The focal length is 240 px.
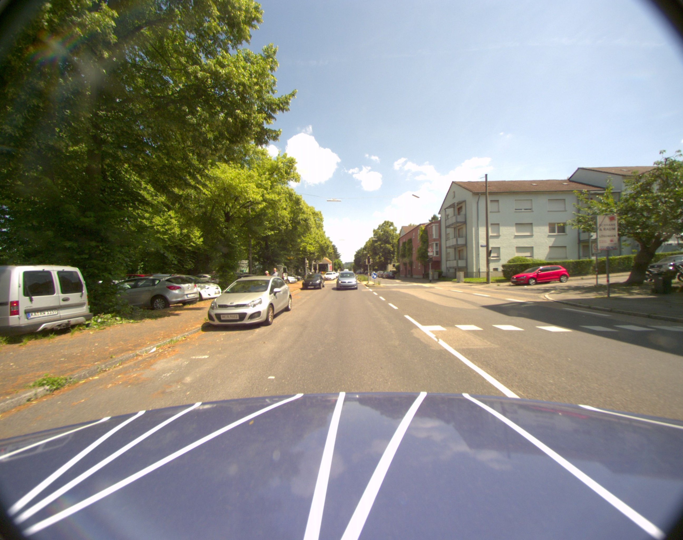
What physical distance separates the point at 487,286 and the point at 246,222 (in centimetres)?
2068

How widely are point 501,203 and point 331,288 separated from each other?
72.8 feet

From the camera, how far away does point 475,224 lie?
91.5 feet

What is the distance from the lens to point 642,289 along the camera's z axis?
12.4 m

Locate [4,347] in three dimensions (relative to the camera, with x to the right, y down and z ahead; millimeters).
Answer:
(-6864, 1519, 4864)

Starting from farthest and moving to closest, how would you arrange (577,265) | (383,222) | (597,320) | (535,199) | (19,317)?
(383,222), (535,199), (577,265), (597,320), (19,317)

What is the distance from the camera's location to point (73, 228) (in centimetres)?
673

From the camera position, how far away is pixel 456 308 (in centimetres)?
981

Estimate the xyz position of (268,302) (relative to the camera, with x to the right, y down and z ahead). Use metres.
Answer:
(-2.25, 0.89, 7.27)

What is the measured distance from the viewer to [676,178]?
11118 millimetres

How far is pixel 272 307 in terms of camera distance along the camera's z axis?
7.36 m

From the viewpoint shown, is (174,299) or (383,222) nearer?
(174,299)

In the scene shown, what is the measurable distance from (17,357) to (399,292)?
53.2 ft

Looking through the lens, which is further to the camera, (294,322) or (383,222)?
(383,222)

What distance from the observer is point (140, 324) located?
745cm

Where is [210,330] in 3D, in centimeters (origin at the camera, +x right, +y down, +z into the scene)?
(-363, 159, 657)

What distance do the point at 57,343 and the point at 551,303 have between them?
16.9 metres

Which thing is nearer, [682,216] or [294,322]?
[294,322]

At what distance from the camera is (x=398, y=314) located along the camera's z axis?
8712 millimetres

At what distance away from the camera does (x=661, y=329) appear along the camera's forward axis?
629 centimetres

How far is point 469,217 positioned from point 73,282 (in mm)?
32170

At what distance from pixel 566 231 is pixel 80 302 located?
39827 mm

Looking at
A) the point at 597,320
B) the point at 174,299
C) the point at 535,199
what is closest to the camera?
the point at 597,320
